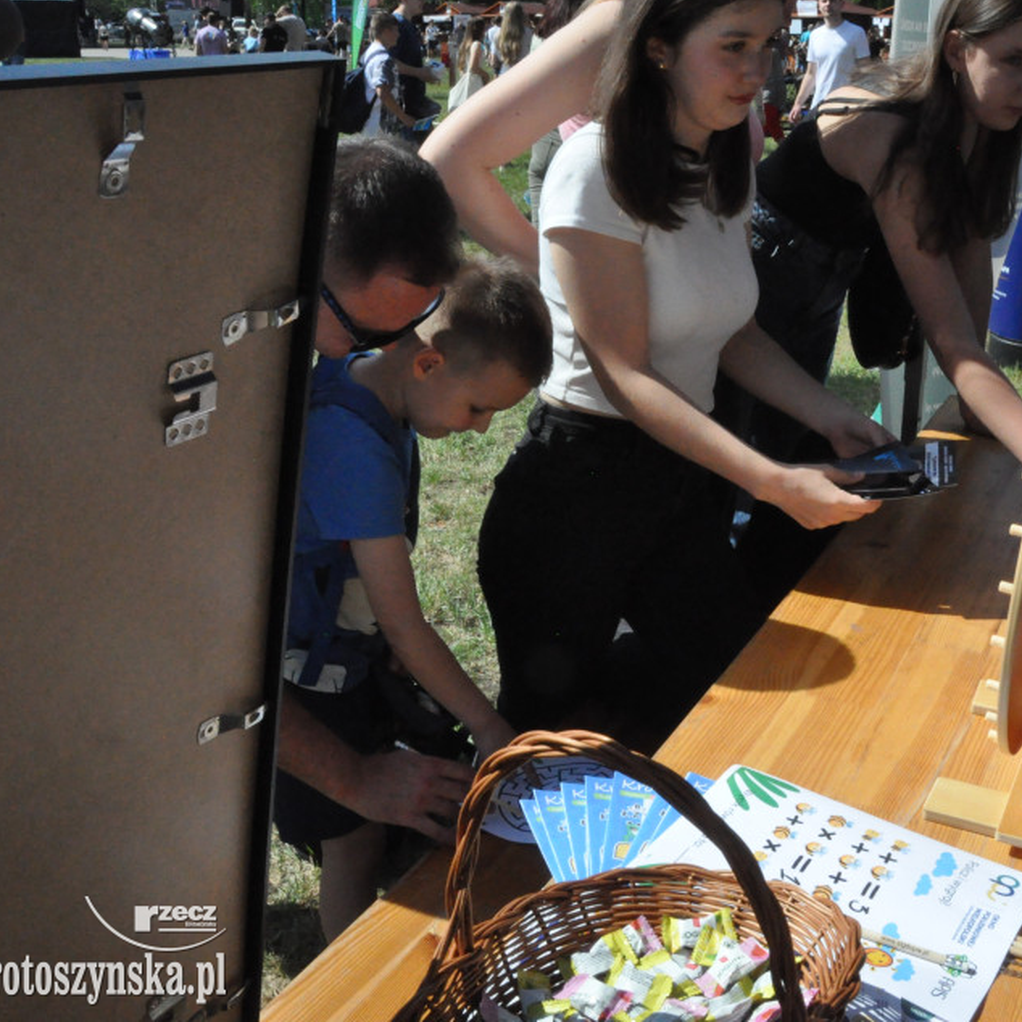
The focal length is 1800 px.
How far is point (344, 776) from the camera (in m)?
1.980
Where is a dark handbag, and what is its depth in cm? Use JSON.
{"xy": [882, 315], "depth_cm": 273.0}
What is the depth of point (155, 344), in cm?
125.4
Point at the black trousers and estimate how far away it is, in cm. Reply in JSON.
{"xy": [608, 571], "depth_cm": 221.6}
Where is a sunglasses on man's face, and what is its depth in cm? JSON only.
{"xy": [374, 334], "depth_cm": 185.5}
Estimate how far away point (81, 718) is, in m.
1.277
